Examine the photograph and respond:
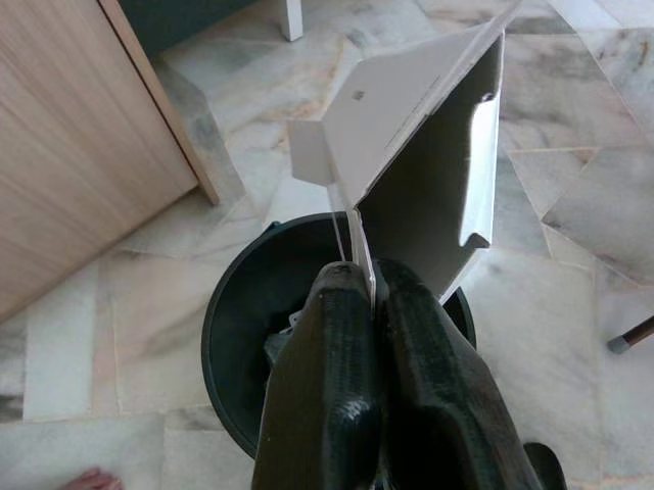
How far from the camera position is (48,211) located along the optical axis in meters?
0.555

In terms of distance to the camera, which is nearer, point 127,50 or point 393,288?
point 393,288

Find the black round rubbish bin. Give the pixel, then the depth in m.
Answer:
(220, 346), 0.441 m

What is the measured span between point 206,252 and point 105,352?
23.4 cm

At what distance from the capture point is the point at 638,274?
753 millimetres

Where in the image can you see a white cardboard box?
(429, 153)

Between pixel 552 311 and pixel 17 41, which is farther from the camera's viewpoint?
pixel 552 311

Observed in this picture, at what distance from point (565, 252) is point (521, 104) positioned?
334 millimetres

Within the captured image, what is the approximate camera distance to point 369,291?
79 millimetres

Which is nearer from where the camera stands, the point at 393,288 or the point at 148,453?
the point at 393,288

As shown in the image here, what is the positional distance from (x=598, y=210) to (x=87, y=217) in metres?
0.900

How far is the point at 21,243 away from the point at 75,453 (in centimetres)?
33.3

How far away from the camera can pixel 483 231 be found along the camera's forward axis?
104 millimetres

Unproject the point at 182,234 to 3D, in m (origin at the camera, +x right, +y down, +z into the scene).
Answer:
(-0.273, -0.020, 0.774)

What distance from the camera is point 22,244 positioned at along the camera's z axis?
569mm

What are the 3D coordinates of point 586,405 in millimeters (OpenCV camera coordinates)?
(412, 259, 665)

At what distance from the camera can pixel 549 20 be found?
95.7 centimetres

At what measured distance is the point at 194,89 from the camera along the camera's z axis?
2.883 ft

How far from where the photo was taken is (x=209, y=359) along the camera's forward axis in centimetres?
41.3
